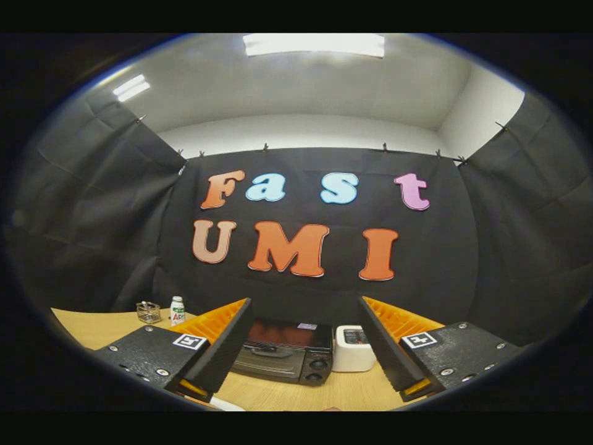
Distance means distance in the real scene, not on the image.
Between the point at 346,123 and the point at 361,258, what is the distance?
1.954 meters

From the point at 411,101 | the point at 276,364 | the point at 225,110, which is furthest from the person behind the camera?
the point at 225,110

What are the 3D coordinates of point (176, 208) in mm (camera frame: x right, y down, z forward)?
(-777, -110, 1140)

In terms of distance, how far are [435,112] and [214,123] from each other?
287.6cm

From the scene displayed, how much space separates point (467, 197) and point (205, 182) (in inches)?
63.31

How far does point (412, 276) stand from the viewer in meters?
0.807

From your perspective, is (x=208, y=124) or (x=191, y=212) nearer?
(x=191, y=212)

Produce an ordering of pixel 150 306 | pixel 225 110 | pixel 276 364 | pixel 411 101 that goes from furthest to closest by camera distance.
pixel 225 110
pixel 411 101
pixel 150 306
pixel 276 364

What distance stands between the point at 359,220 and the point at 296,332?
67.8cm

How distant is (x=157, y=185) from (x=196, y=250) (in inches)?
22.55

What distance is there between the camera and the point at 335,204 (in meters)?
0.994

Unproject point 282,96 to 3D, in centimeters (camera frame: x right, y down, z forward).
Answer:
(-18.6, -168.5, 190.4)

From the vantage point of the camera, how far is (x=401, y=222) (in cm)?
90.8

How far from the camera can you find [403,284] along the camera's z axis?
80.5 centimetres

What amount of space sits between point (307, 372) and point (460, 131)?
275.6 centimetres

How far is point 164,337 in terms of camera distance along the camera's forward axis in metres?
0.067

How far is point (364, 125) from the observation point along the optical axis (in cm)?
203.8

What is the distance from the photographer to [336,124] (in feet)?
6.759

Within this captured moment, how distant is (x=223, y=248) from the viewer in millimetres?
1016

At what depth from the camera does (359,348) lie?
1.191 ft

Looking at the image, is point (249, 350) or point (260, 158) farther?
point (260, 158)

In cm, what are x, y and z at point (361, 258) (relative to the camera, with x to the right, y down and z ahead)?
(30.0, 18.7, 88.5)

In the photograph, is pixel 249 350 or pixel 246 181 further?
pixel 246 181
